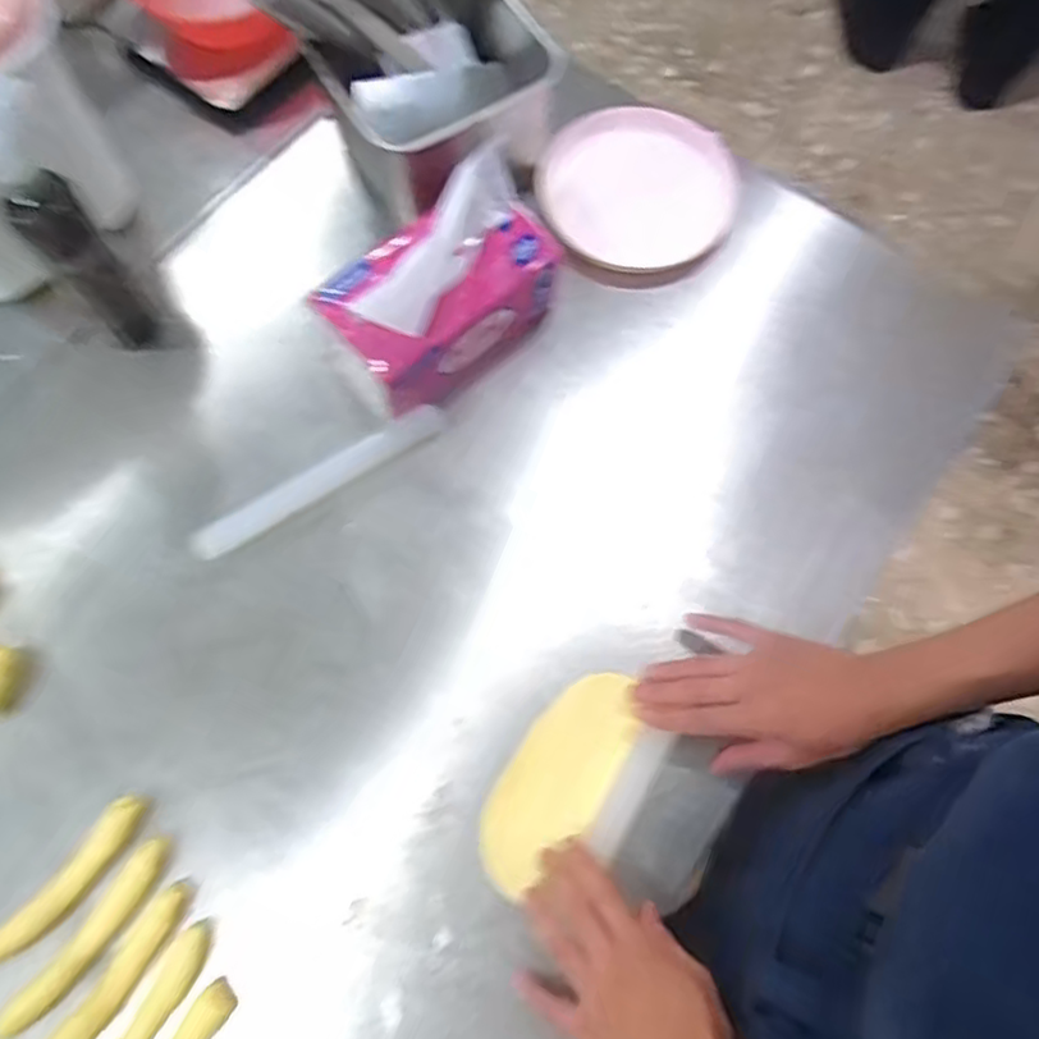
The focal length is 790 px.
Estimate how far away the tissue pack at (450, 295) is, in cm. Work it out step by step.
Endpoints: (348, 377), (536, 215)
True size ≈ 20.1 cm
Apparent size = √((536 − 348)² + (377 − 215)²) = 248 px
Distance from the camera = focal length × true size ÷ apparent size = 790 × 20.1 ÷ 248 = 64.0 cm
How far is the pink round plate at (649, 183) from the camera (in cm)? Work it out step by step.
Endpoints: (534, 193), (739, 193)
True size ≈ 19.4 cm
Apparent size = 739 − 534 = 205 px
Distance from the camera = focal length × true size ÷ apparent size = 790 × 19.4 ÷ 205 = 74.8 cm
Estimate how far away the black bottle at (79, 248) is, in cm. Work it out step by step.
Endpoints: (24, 183), (139, 348)
True size ≈ 15.9 cm
Apparent size = √((139 − 24)² + (348 − 183)²) = 201 px
Distance from the camera = focal length × true size ÷ apparent size = 790 × 15.9 ÷ 201 = 62.5 cm
